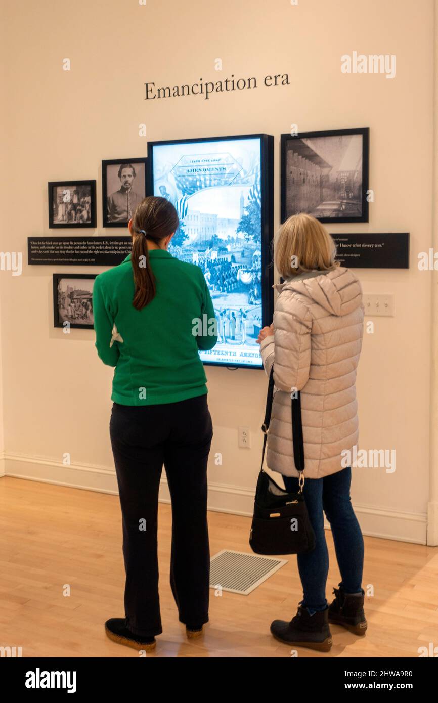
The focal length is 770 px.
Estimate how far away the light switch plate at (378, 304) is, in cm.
390.8
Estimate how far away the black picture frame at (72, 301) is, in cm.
493.8
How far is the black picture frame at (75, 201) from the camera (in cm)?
483.6
